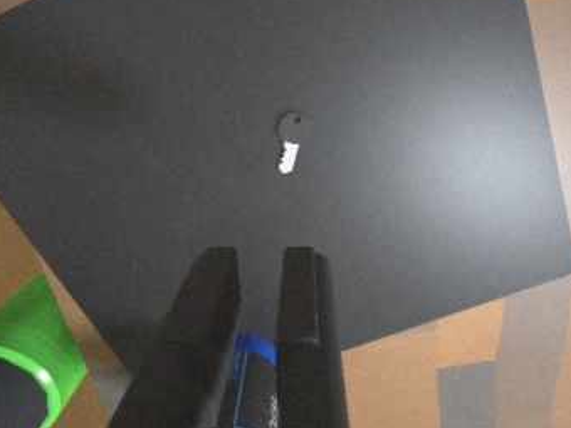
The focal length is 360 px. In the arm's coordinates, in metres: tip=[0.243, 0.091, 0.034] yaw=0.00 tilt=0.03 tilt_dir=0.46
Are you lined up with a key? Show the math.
Key: pixel (293, 136)
Where the gripper would land: (279, 166)
Offset right in the image ≈ 0.009 m
Offset up in the image ≈ 0.020 m
Image right, in the arm's axes = (cos(yaw), sin(yaw)) = (cos(0.00), sin(0.00)) = (1.000, 0.000)
Image up, in the arm's axes = (-sin(yaw), cos(yaw)) = (0.000, 1.000)
Move = offset right * image right + offset up * image up = 0.009 * (1.000, 0.000) + 0.020 * (0.000, 1.000) = (0.009, 0.020) m
New position = tip + move = (0.243, 0.091) + (0.009, 0.020) = (0.252, 0.111) m
Length of the move = sqrt(0.009^2 + 0.020^2) = 0.022 m
Lined up (within 0.02 m)? 0.022 >= 0.02, so no
